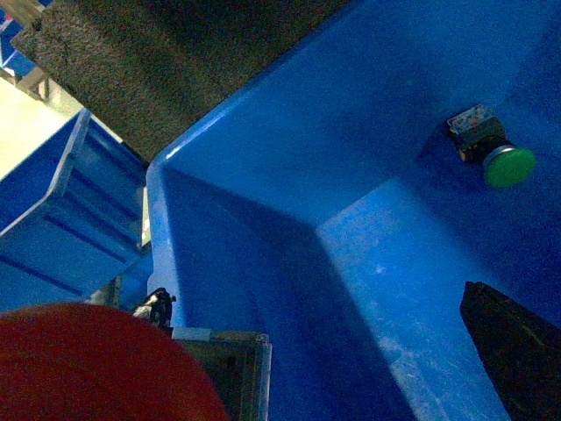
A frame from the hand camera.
how far is it pixel [212, 174] to pixel [234, 83]
Answer in metres. Leave out the unit.
Answer: 0.072
how much further back is pixel [273, 210] compared to pixel [212, 174]
Answer in metres. Leave out the unit.
Answer: 0.048
camera to pixel [445, 23] distance pls
Answer in metres. Leave out the unit.
Answer: 0.267
What's the distance from my viewpoint to pixel [459, 245] (metres)? Leave out the unit.
Answer: 0.287
From the camera, how far is pixel [234, 83] (metres)? Leave out the unit.
Answer: 0.265
how far away is pixel [135, 115] from the camera in this shot
Answer in metres. Leave out the unit.
Answer: 0.257
